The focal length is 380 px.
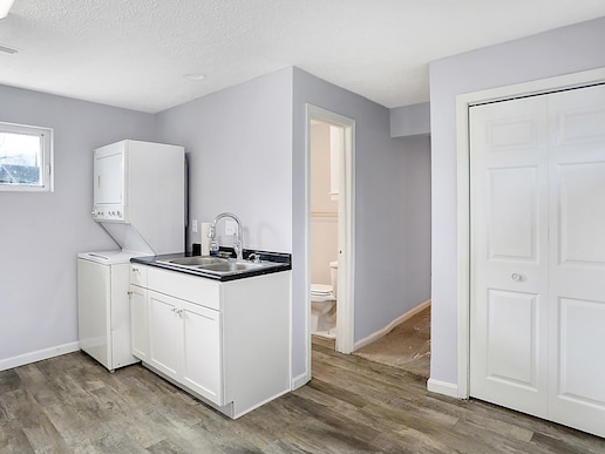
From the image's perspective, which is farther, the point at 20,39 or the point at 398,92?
the point at 398,92

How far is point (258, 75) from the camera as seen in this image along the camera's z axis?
290 cm

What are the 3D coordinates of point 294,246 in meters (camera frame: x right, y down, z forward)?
(-0.06, 0.14, 2.77)

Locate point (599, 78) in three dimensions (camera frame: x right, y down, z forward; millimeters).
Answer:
(1607, -808, 2130)

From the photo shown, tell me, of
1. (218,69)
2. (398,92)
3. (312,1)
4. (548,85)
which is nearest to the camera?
(312,1)

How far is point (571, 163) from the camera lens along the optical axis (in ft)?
7.30

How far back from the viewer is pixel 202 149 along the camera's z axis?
344 centimetres

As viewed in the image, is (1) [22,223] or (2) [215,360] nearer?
(2) [215,360]

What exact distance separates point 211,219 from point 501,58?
2467mm

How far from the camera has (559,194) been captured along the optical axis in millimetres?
2266

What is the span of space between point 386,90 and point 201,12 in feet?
6.20

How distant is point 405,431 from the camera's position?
7.48ft

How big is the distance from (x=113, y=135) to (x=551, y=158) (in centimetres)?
366

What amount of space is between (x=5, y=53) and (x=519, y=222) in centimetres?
346

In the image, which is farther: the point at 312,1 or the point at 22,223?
the point at 22,223

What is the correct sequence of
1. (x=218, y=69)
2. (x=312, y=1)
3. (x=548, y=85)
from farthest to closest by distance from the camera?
(x=218, y=69) → (x=548, y=85) → (x=312, y=1)

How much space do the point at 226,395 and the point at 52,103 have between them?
2926mm

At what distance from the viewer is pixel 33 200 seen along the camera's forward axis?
10.6ft

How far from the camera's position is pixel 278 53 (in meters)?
2.50

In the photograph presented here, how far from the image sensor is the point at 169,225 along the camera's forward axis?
3.42 meters

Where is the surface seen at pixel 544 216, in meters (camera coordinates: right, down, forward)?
(1.43, -0.06, 2.32)

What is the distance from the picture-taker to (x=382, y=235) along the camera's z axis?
12.9 ft

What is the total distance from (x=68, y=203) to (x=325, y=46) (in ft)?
8.80
